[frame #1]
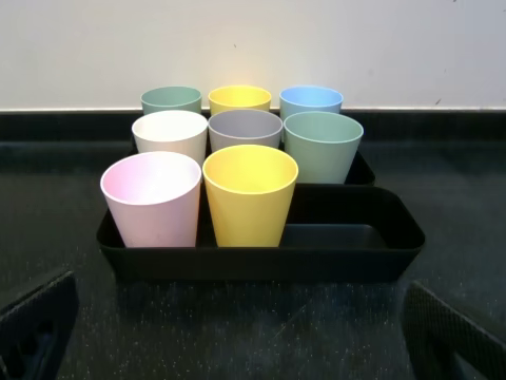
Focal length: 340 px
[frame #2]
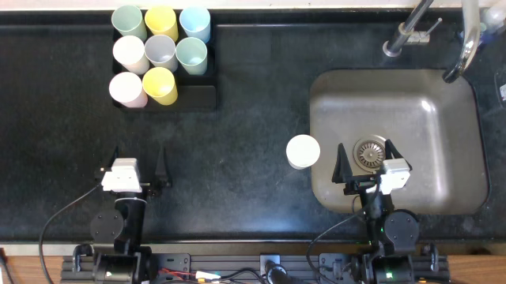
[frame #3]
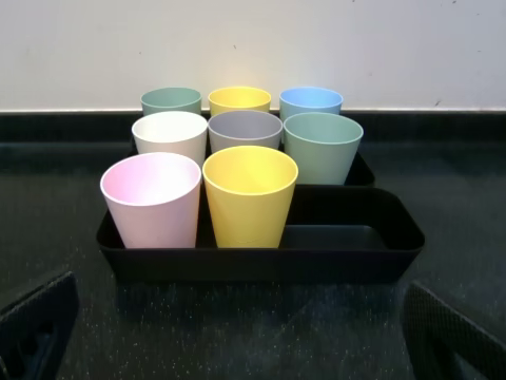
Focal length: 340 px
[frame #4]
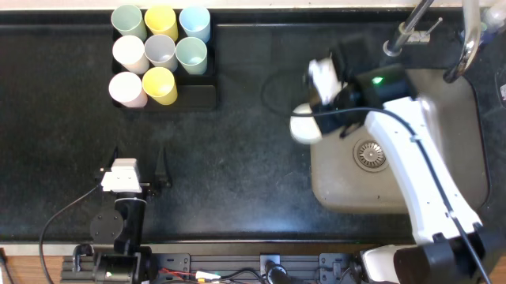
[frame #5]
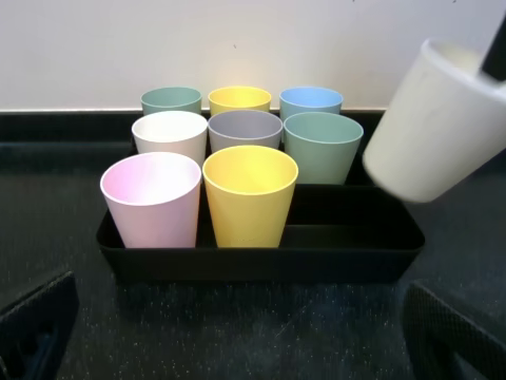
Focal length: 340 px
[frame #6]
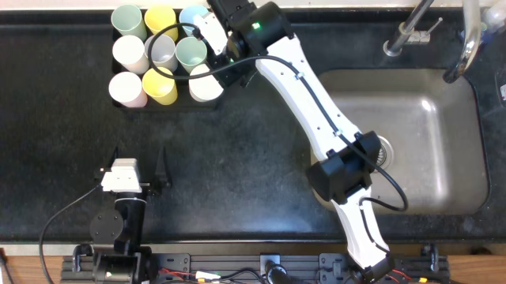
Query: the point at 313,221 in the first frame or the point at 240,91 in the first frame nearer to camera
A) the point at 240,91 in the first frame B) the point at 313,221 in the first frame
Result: B)
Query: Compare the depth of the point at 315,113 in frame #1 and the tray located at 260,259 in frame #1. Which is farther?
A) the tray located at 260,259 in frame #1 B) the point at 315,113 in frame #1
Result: B)
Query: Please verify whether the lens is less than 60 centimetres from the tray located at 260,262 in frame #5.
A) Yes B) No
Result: A)
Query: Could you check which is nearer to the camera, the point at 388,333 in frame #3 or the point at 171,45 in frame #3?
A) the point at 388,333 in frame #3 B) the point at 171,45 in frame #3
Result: A)
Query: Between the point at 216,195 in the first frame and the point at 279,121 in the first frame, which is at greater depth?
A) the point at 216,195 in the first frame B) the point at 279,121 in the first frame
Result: B)
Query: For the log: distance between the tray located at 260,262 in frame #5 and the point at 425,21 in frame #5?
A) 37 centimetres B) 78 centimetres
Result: A)
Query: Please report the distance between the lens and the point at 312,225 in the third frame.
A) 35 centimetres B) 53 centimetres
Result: A)
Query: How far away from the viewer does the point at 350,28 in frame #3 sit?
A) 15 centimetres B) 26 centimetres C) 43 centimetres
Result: C)
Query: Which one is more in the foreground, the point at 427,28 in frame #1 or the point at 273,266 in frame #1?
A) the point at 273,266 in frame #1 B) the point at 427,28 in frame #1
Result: A)
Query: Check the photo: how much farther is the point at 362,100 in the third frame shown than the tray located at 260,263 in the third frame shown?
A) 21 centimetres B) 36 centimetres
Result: A)
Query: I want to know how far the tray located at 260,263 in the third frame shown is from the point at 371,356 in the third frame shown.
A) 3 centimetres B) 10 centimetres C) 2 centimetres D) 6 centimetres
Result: B)
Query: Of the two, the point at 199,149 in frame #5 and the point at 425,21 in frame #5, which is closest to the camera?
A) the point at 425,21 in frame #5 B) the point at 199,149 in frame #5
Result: B)
